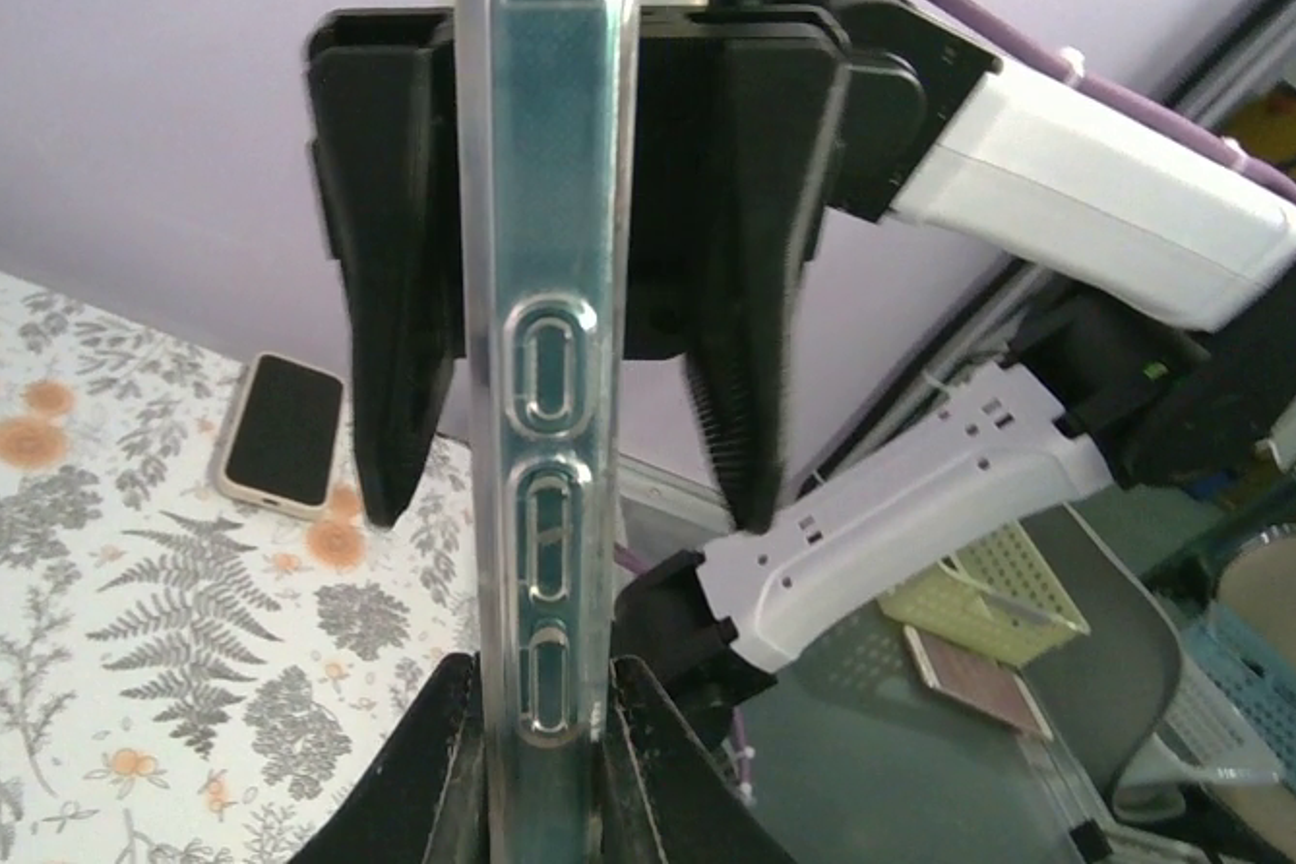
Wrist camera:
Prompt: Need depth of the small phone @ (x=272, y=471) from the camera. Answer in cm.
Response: 56.6

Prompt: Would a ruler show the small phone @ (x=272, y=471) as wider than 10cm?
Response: no

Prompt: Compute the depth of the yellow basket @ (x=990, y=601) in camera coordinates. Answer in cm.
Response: 79.5

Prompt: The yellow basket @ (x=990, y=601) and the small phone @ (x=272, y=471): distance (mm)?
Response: 671

